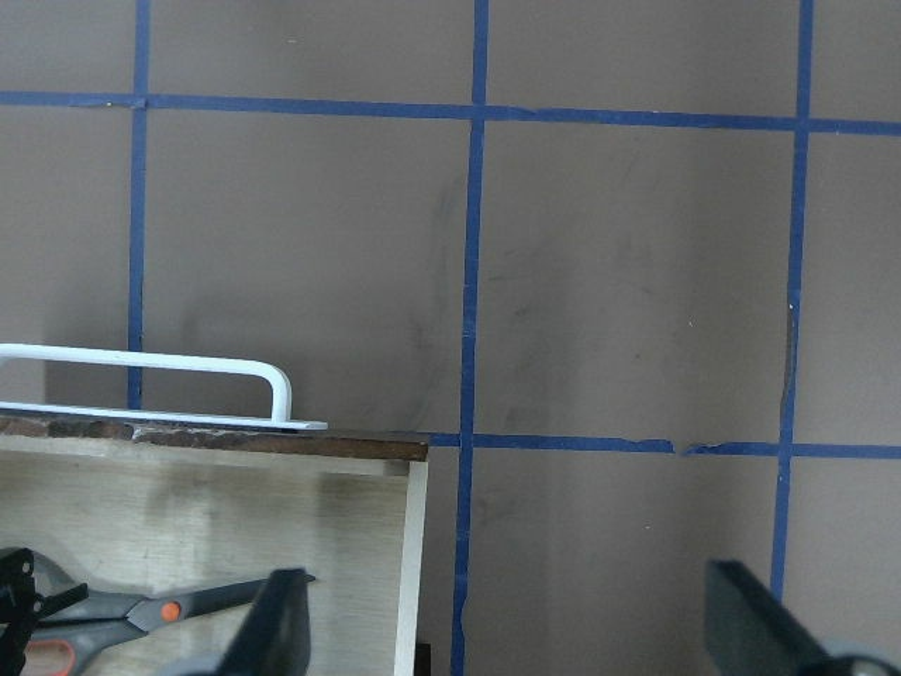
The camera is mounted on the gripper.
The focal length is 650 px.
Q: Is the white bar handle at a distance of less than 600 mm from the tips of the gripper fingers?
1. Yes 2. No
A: 1
